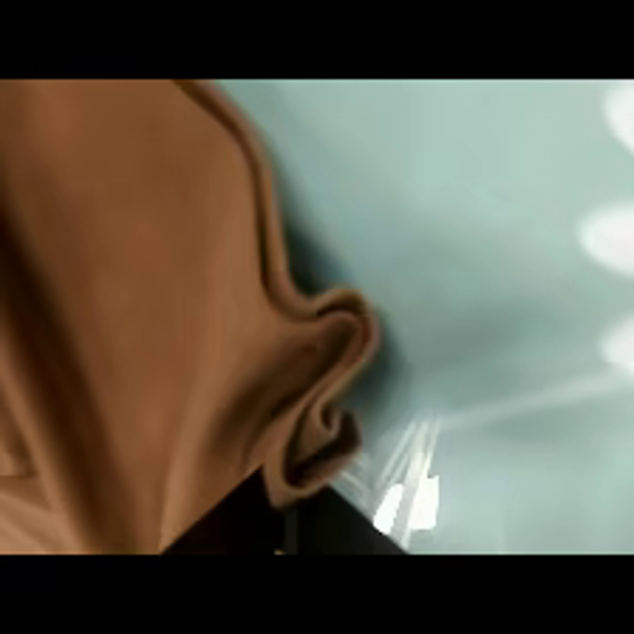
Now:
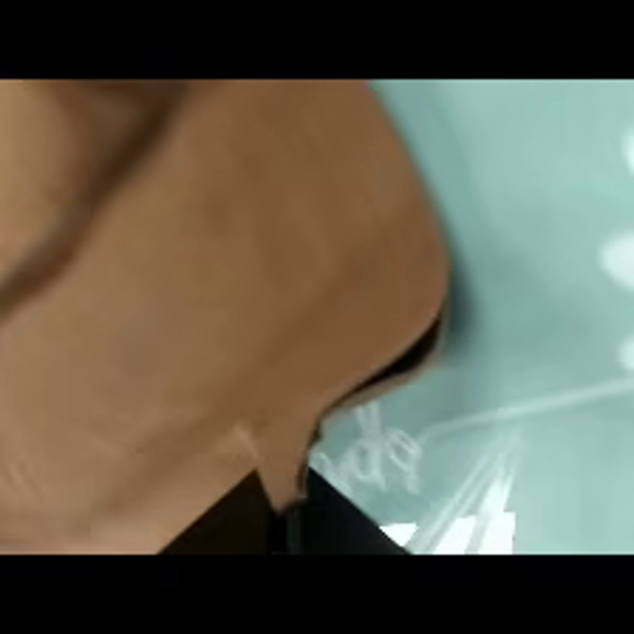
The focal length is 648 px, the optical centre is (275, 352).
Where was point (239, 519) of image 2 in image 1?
on the gripper
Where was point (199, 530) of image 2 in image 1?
on the gripper
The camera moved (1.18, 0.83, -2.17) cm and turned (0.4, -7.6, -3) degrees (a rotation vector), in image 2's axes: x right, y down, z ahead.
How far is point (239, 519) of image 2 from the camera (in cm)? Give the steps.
In image 1: it moves with the camera, so can't triangulate
Depth ≈ 14.9 cm
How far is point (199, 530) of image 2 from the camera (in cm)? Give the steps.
In image 1: it moves with the camera, so can't triangulate
Depth ≈ 14.2 cm
